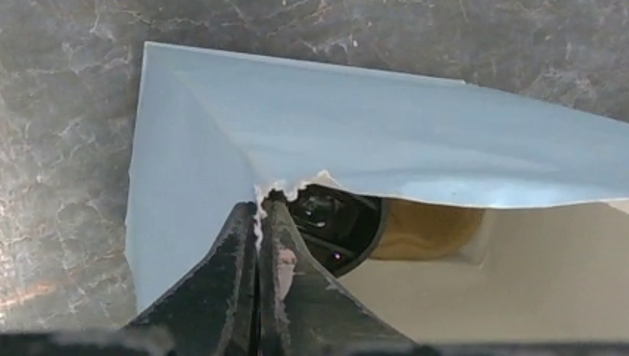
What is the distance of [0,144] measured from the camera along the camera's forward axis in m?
0.340

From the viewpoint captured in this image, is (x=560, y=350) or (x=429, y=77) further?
(x=429, y=77)

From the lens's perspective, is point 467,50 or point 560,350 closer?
point 560,350

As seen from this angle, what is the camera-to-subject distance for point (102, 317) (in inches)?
14.97

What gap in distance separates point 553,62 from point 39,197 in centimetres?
35.5

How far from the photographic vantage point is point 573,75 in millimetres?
468

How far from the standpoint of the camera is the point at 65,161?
354mm

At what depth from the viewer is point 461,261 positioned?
399 millimetres

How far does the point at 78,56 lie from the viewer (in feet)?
1.132

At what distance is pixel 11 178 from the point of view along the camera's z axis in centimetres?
34.6

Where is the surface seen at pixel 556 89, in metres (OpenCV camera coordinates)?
(0.172, -0.064, 0.465)

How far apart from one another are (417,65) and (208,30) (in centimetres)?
14.1

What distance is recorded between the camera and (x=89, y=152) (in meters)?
0.358

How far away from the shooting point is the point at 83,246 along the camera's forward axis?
0.368 m

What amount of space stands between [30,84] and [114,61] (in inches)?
1.88

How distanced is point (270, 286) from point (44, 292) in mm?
313

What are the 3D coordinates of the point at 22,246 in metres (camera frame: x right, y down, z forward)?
(-0.167, 0.039, 0.355)

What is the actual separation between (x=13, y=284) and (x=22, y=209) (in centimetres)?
4.5

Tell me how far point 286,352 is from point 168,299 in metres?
0.026

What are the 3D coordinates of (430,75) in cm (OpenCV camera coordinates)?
(7.6, -6.9, 42.7)
